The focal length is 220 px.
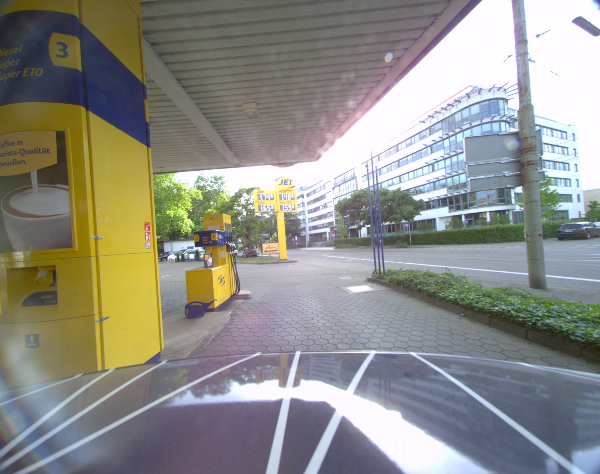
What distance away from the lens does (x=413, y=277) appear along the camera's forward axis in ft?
22.3

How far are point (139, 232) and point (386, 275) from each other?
7628mm

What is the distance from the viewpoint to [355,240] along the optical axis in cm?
4530

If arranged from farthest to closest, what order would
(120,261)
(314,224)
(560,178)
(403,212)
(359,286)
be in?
(314,224)
(560,178)
(403,212)
(359,286)
(120,261)

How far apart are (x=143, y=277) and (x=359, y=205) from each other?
38.9m

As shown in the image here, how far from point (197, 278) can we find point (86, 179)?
2.97 meters

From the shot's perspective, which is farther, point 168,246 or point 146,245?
point 168,246

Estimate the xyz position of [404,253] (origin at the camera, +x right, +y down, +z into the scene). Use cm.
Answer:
(990, 163, 2116)

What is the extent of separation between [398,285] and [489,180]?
12.8ft

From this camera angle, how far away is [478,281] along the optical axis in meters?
8.09

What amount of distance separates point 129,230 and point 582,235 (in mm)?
33127

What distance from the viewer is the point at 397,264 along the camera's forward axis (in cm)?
1454

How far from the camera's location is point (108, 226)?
7.12 ft

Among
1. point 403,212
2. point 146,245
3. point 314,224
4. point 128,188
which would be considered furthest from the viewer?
point 314,224

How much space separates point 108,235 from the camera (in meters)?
2.16

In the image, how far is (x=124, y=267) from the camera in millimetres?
2303

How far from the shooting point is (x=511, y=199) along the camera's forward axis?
3122cm

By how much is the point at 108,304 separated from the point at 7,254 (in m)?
0.78

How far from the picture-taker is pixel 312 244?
237 ft

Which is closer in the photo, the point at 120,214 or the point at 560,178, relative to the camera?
the point at 120,214

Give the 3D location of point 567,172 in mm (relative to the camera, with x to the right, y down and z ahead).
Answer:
(52407, -12636, 44028)

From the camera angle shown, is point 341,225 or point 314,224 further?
point 314,224

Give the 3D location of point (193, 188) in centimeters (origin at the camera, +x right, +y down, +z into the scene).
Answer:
(-1890, -856, 3971)
